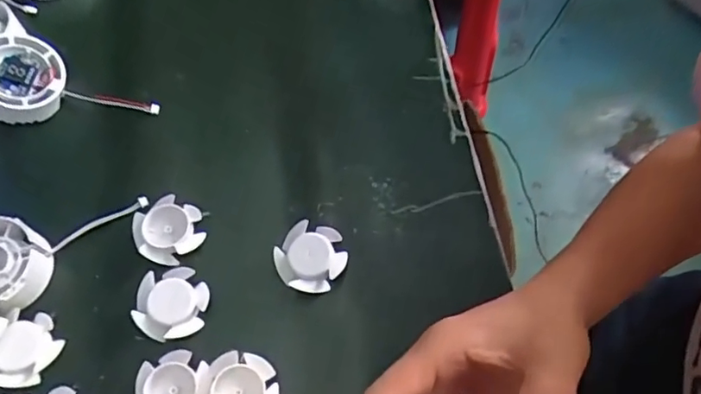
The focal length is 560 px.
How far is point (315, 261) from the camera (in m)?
0.32
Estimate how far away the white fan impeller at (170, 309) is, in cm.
32.0
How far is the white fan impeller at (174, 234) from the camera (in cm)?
33.8
